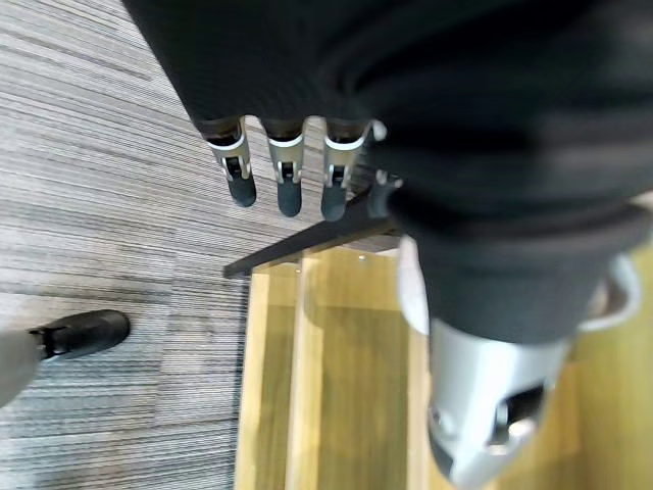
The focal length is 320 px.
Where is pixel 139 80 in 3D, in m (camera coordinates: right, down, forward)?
(-0.339, -0.320, 0.553)

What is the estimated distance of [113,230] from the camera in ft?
1.678

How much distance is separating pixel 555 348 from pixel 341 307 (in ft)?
1.051

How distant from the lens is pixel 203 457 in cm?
54.1

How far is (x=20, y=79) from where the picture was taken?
1.559 feet

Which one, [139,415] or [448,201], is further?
[139,415]

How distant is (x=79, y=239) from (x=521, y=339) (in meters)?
0.610

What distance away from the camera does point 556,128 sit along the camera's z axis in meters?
0.040

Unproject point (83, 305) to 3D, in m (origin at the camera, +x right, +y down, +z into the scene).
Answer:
(-0.381, 0.063, 0.482)

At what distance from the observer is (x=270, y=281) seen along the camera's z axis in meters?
0.528

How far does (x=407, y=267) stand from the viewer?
0.642ft

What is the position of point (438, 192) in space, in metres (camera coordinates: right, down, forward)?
(0.017, -0.012, 0.053)

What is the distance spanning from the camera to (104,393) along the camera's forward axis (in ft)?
1.586

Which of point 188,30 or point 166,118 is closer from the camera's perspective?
point 188,30

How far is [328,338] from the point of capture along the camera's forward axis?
1.193 feet

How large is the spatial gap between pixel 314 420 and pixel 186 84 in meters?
0.351

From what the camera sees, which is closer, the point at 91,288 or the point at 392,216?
the point at 392,216

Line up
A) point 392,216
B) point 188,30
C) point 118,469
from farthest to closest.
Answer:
point 118,469, point 392,216, point 188,30

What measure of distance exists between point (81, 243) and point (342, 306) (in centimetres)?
42.4

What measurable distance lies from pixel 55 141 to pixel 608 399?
0.770 metres

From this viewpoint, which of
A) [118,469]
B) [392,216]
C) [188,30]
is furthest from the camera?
[118,469]

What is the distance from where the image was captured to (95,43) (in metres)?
0.527

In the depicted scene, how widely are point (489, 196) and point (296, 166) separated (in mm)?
122
